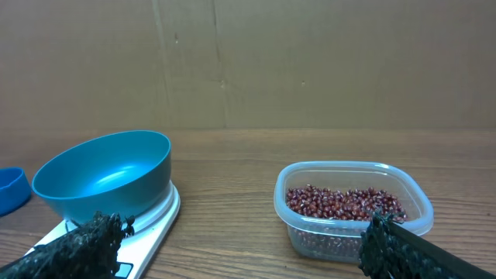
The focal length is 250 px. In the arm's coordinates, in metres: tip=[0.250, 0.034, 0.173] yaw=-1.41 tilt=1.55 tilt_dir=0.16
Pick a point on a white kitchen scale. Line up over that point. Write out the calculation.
White kitchen scale: pixel (153, 222)
Where the gripper would land: below the picture
Gap right in the picture ≈ -0.131 m
Gap up in the picture ≈ 0.176 m
Picture right, in the arm's axes = (cos(yaw), sin(yaw)) = (cos(-1.41), sin(-1.41)) = (0.160, -0.987)
Picture up, in the arm's axes = (-sin(yaw), cos(yaw)) = (0.987, 0.160)
Move = gap right × picture right + gap up × picture up = -0.131 × (0.160, -0.987) + 0.176 × (0.987, 0.160) = (0.153, 0.157) m
New position = tip + move = (0.250, 0.034) + (0.153, 0.157) = (0.403, 0.191) m
Distance to move = √(0.153² + 0.157²) = 0.219 m
Lined up to begin with (within 0.02 m)? 0.219 ≥ 0.02, so no
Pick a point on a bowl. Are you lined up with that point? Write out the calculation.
Bowl: pixel (107, 177)
Where the gripper would land: below the picture
Gap right in the picture ≈ -0.230 m
Gap up in the picture ≈ 0.258 m
Picture right, in the arm's axes = (cos(yaw), sin(yaw)) = (cos(-1.41), sin(-1.41)) = (0.160, -0.987)
Picture up, in the arm's axes = (-sin(yaw), cos(yaw)) = (0.987, 0.160)
Move = gap right × picture right + gap up × picture up = -0.230 × (0.160, -0.987) + 0.258 × (0.987, 0.160) = (0.218, 0.268) m
New position = tip + move = (0.250, 0.034) + (0.218, 0.268) = (0.468, 0.302) m
Distance to move = √(0.218² + 0.268²) = 0.345 m
Lined up (within 0.02 m)? 0.345 ≥ 0.02, so no
